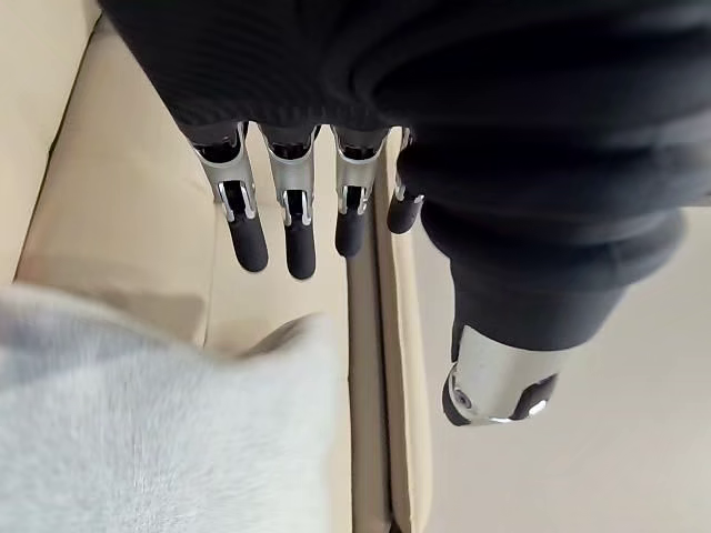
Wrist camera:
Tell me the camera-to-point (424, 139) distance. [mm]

67

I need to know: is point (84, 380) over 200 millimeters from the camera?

No.

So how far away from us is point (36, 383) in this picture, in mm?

108

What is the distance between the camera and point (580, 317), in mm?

87

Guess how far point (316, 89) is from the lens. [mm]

72

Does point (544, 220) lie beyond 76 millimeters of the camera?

No.

